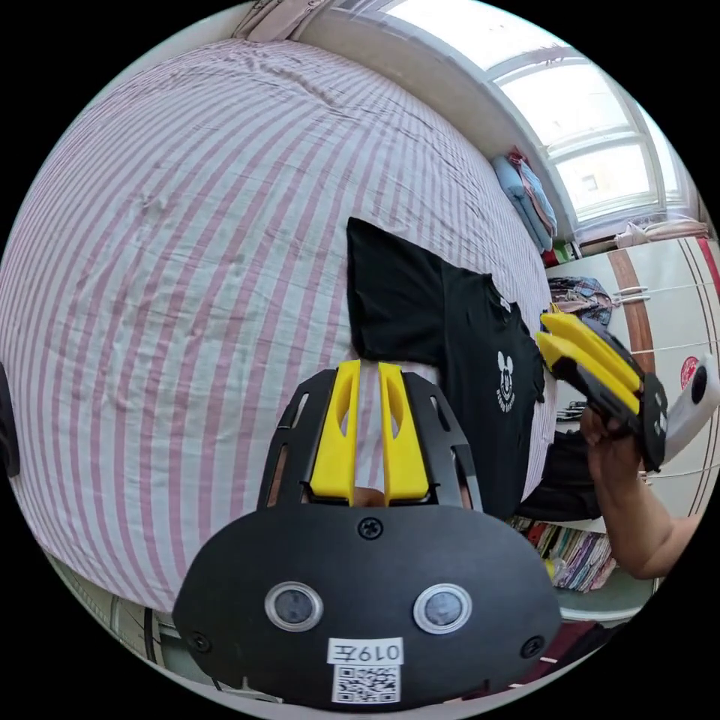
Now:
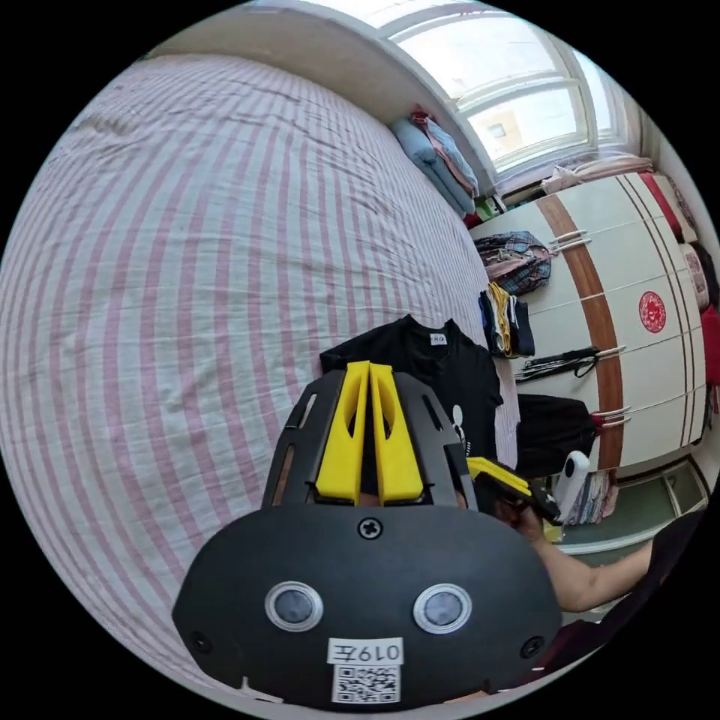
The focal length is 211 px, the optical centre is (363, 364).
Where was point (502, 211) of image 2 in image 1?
[577, 258]
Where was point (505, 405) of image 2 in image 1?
[544, 408]
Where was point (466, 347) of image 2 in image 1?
[524, 333]
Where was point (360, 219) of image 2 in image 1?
[469, 215]
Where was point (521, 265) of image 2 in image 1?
[584, 308]
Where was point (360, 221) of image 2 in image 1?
[468, 216]
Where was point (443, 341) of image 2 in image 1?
[508, 309]
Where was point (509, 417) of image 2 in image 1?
[546, 424]
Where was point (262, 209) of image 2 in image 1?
[424, 187]
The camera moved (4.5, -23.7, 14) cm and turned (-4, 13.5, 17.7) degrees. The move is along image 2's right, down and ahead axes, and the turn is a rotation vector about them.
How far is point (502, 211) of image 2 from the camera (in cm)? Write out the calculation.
Same point in image 1: (577, 258)
Lens distortion: too large to triangulate
Estimated depth: about 125.9 cm
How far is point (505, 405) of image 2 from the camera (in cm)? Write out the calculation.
Same point in image 1: (544, 408)
Lens distortion: too large to triangulate
Estimated depth: about 70.4 cm
